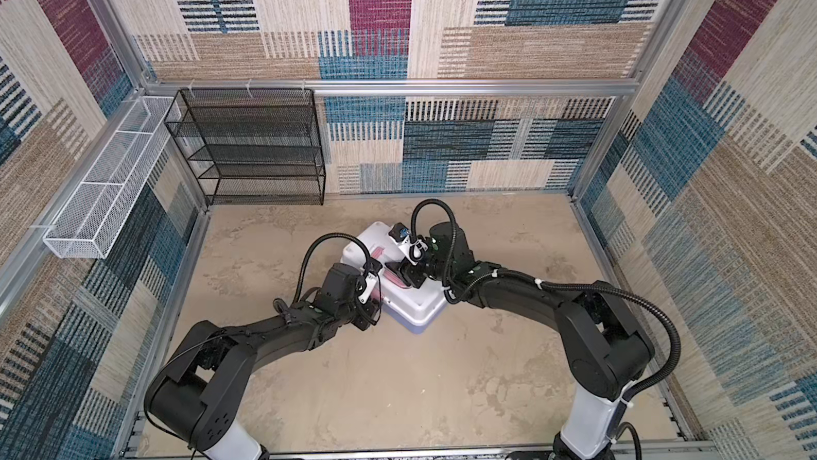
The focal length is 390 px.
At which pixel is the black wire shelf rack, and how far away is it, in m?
(245, 147), 1.129 m
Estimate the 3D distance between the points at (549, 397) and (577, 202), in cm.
67.7
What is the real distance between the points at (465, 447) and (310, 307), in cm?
44.3
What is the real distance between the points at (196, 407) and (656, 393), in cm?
92.2
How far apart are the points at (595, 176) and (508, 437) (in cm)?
80.3
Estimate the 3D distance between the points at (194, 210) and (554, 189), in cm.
115.7
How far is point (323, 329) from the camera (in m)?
0.681
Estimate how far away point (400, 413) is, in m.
0.830
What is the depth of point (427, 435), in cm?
80.1
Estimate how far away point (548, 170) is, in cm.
121.5
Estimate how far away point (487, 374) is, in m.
0.883
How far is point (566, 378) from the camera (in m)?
0.874
